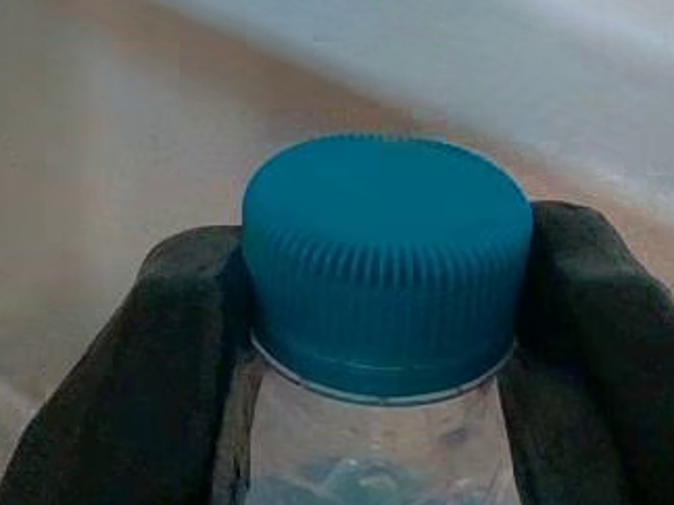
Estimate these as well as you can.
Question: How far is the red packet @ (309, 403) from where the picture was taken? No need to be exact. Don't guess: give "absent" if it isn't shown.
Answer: absent

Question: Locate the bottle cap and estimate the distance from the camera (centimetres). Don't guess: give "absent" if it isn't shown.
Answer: (382, 255), 8 cm

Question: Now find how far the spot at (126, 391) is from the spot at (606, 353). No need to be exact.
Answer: I'd say 4 cm.

